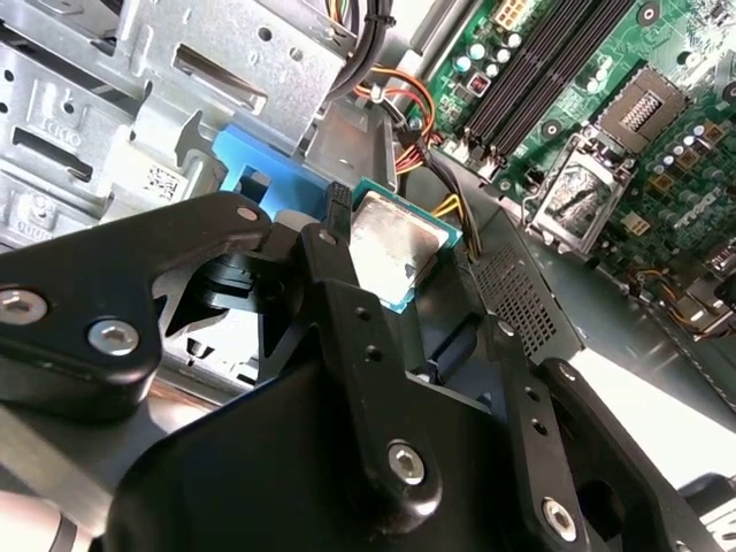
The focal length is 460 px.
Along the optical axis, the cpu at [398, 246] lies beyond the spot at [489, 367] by 4.4 centimeters.
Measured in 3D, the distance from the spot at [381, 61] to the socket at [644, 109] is 16.3 centimeters.
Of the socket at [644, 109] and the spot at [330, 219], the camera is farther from the socket at [644, 109].
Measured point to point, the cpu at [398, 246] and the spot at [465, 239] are 17.0 centimeters apart.
